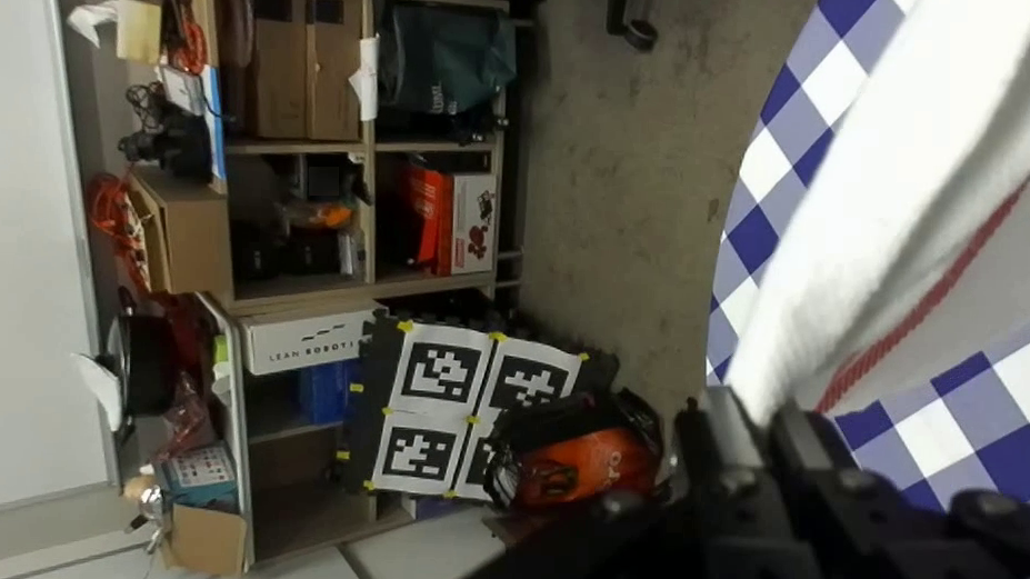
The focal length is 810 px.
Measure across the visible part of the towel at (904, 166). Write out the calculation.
Real size ~ 3.0 cm
Edge pixels: (844, 121), (982, 226)
Size in the image = sqrt((982 - 844)**2 + (226 - 121)**2) = 173 px
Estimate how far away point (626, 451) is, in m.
1.950
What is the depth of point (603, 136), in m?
2.002
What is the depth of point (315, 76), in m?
1.871
